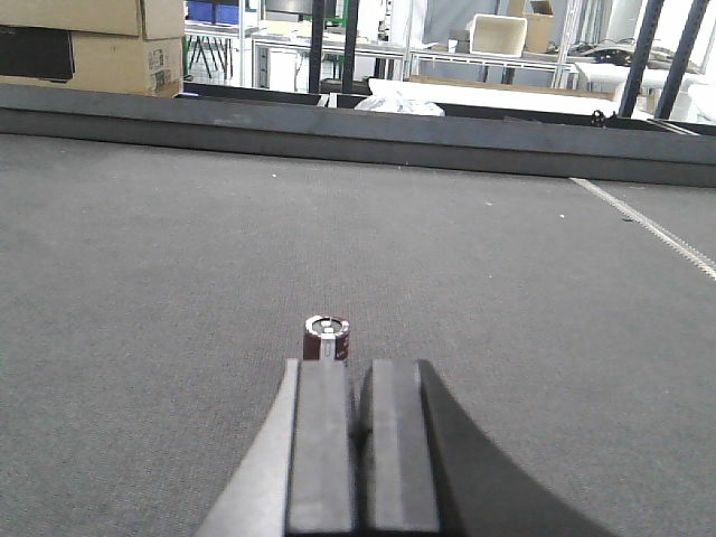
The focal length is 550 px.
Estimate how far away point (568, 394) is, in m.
0.379
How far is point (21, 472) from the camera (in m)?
0.276
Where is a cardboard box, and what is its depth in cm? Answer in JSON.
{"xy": [118, 64], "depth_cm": 86.2}
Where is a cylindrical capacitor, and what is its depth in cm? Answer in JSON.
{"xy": [324, 330], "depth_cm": 35.2}
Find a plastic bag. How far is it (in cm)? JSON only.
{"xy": [394, 103], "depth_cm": 161.6}
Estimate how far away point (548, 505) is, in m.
0.072
